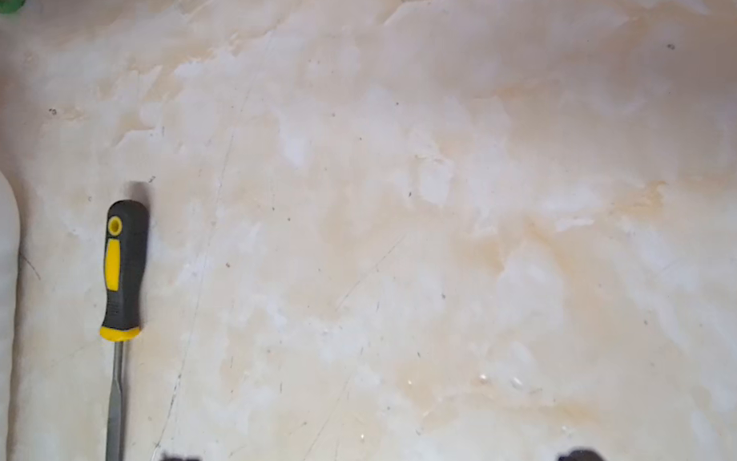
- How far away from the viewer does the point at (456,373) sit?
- 20.9cm.
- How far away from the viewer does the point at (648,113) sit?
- 18.3cm.
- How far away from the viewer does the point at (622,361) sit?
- 18.8cm.
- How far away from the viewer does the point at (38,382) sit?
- 29.2cm.
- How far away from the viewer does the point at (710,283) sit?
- 17.8cm.
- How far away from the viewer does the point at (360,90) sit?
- 22.2cm.
